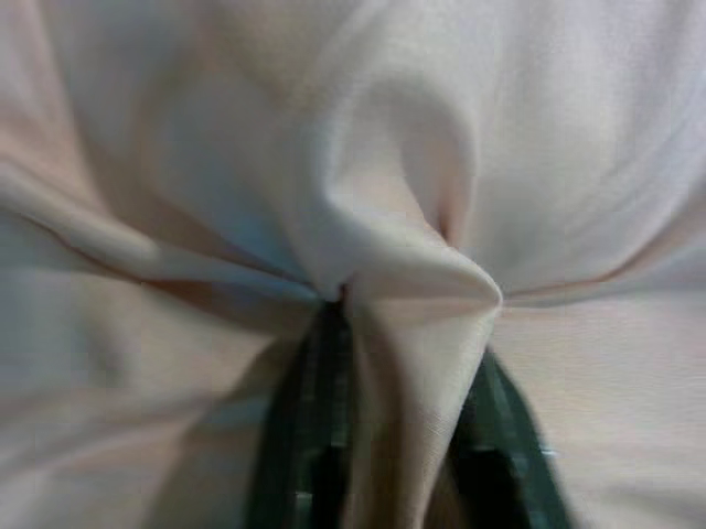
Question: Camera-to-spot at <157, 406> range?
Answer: From the viewpoint of this photo, the spot at <157, 406> is 9.1 cm away.

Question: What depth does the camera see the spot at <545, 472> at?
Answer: Seen from the camera, the spot at <545, 472> lies at a depth of 6.4 cm.

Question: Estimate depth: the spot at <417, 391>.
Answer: The spot at <417, 391> has a depth from the camera of 7.1 cm.

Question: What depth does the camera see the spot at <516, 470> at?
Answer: The depth at the spot at <516, 470> is 6.3 cm.

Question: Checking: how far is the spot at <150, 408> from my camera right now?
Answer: The distance from the camera to the spot at <150, 408> is 9.1 cm.

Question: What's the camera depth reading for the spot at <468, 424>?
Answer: Measured from the camera, the spot at <468, 424> is 6.6 cm away.

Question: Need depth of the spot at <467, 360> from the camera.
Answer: Seen from the camera, the spot at <467, 360> lies at a depth of 7.2 cm.

